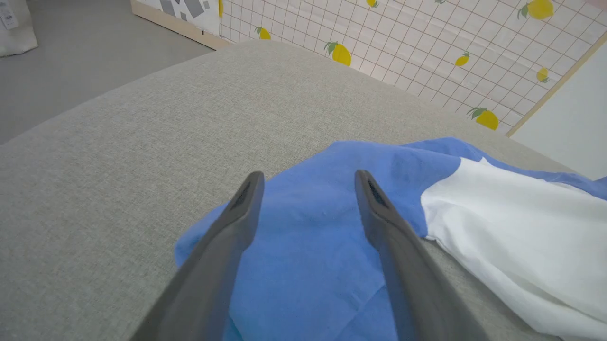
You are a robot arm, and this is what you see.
Estimate how far from the lens point <370, 228> is. Use a full sentence. Answer: The depth of point <370, 228> is 8.4 cm.
How far does the camera sit from point <384, 324>? Use a full sentence. Answer: Point <384, 324> has a depth from the camera of 13.1 cm.
which is deeper point <152, 139> or point <47, 74>
Use a full sentence. Answer: Comparing point <152, 139> with point <47, 74>, the object at greater depth is point <47, 74>.
Checking: how far is point <184, 34> from my camera right now? Use a full sentence. Answer: The estimated depth of point <184, 34> from the camera is 107.0 cm.
I need the depth offset of point <93, 85> relative to point <286, 103>, please. Use a full sentence. Answer: Depth-wise, point <93, 85> exceeds point <286, 103> by 47.1 cm.
